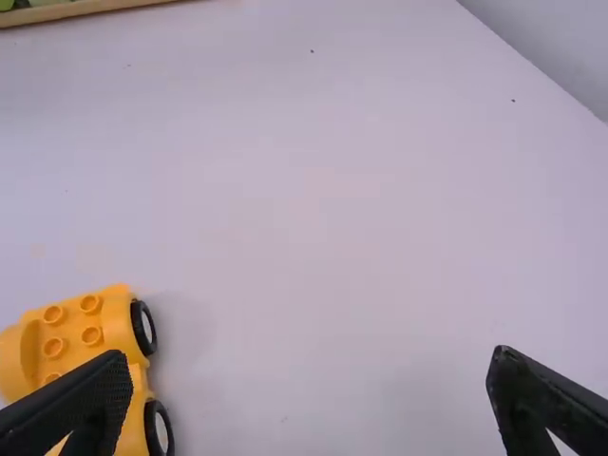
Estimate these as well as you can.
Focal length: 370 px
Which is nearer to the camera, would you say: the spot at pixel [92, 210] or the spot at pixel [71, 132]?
spot at pixel [92, 210]
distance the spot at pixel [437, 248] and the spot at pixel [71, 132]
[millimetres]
266
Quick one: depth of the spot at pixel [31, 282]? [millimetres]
204
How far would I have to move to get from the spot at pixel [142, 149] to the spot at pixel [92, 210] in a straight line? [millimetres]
56
